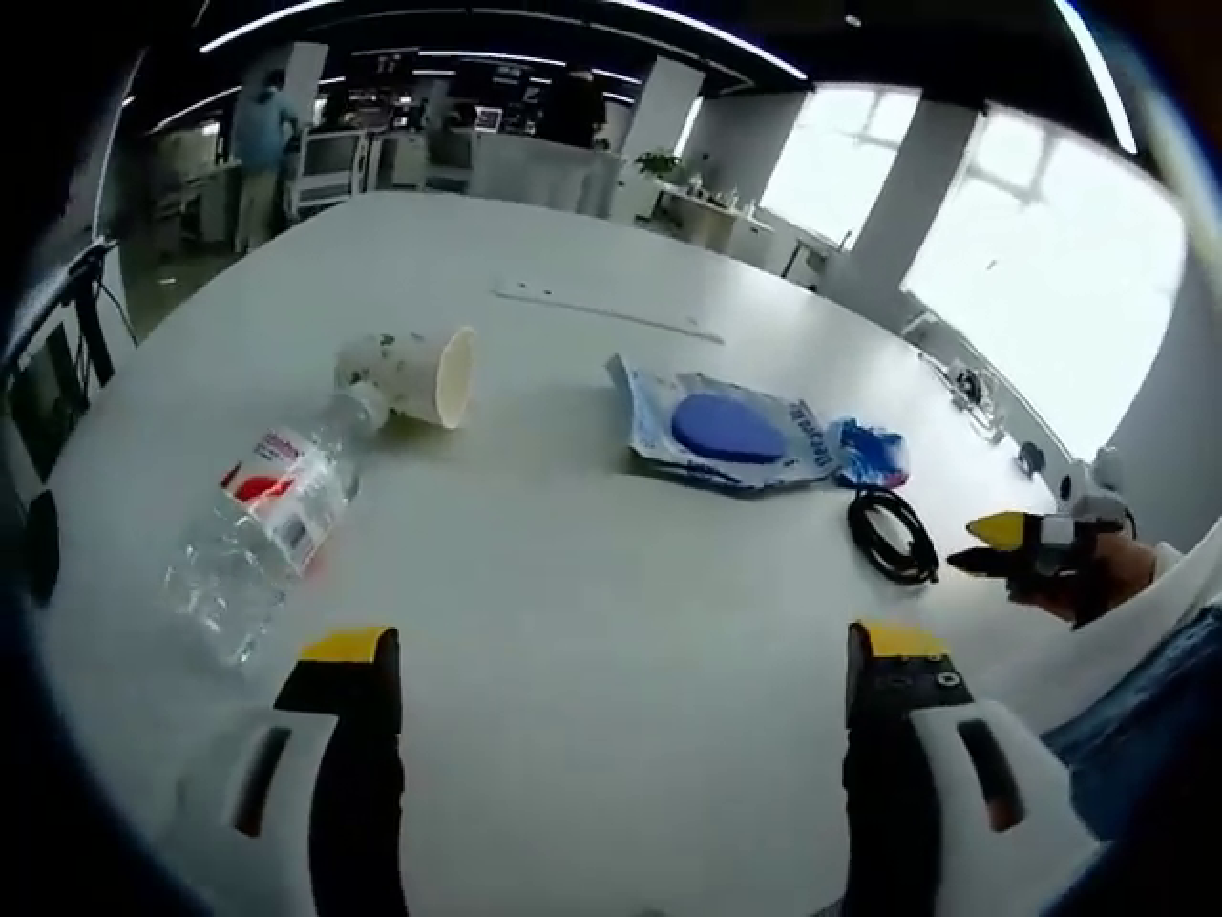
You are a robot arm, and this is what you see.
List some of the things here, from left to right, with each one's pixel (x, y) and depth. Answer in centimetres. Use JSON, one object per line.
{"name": "paper cup", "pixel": [422, 377], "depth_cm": 20.5}
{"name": "crumpled blue plastic wrapper", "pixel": [652, 398], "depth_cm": 33.4}
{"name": "green potted plant", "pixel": [661, 165], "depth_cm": 297.8}
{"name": "crumpled blue plastic wrapper", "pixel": [865, 455], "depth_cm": 39.1}
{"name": "coiled black cable", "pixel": [921, 564], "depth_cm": 28.2}

